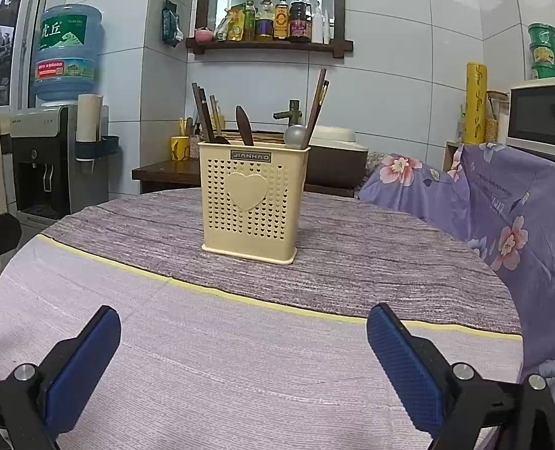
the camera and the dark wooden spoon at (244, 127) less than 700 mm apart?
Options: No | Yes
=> Yes
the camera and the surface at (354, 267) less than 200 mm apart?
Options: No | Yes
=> No
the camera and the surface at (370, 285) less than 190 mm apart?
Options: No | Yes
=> No
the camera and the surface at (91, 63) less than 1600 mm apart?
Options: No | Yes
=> Yes
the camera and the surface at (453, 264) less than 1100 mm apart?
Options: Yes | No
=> Yes
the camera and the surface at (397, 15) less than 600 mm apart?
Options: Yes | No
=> No
